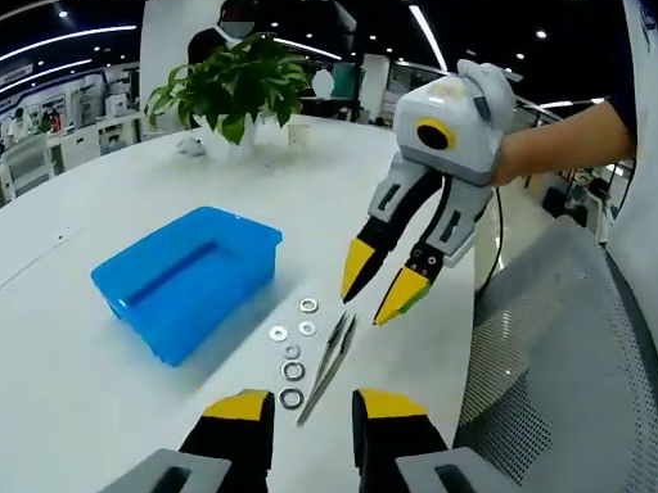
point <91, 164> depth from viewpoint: 63 cm
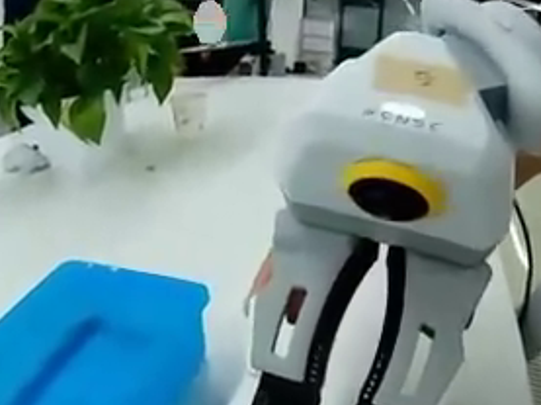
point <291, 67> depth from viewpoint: 651 cm
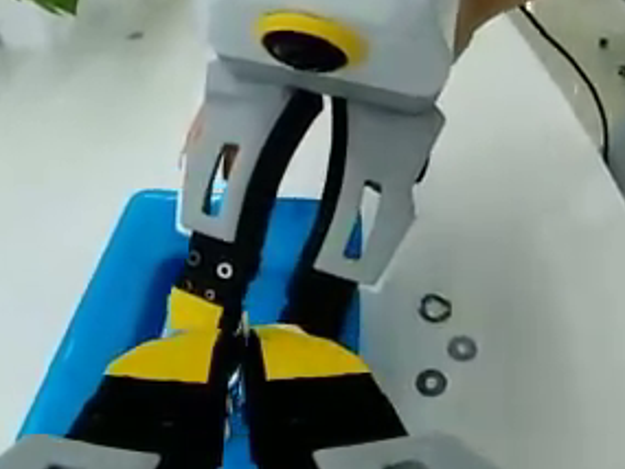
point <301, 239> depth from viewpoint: 25 cm
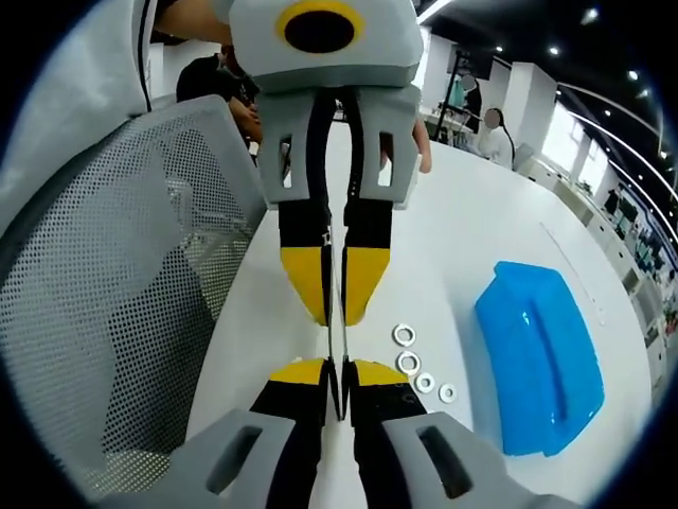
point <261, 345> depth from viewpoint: 14 cm
